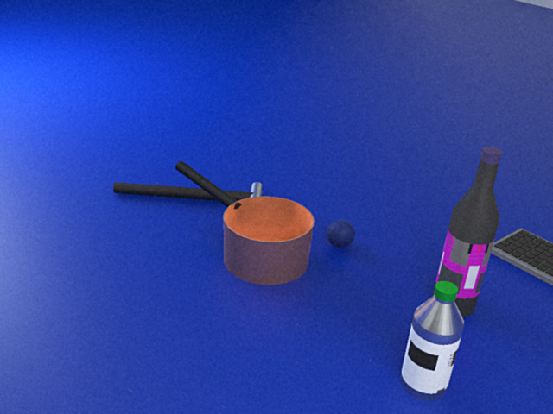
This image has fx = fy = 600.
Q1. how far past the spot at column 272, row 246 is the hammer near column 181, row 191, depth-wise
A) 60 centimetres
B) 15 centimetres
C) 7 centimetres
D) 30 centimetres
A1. D) 30 centimetres

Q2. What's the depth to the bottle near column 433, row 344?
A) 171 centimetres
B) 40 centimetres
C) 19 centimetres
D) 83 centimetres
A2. D) 83 centimetres

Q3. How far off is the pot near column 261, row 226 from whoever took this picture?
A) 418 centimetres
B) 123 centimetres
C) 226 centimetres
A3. B) 123 centimetres

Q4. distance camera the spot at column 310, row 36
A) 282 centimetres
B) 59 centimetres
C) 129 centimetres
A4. A) 282 centimetres

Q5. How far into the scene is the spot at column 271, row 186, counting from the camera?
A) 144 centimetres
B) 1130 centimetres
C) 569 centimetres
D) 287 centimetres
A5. A) 144 centimetres

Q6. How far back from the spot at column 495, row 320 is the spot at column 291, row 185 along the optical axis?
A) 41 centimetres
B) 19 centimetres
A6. A) 41 centimetres

